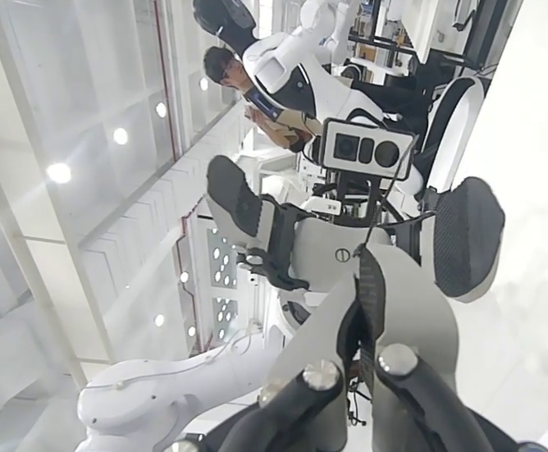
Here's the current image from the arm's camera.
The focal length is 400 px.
Which one is more in the foreground, point (121, 66) or point (533, 106)?
Options: point (533, 106) | point (121, 66)
point (533, 106)
Is point (531, 323) nearer to the point the photo was taken from than point (61, 116)?
Options: Yes | No
Yes
the depth at point (63, 318)?
Options: 9.8 m | 1.4 m | 5.2 m | 2.7 m
5.2 m
distance camera point (81, 61)
Options: 5.2 m | 9.7 m | 1.5 m | 2.8 m
5.2 m
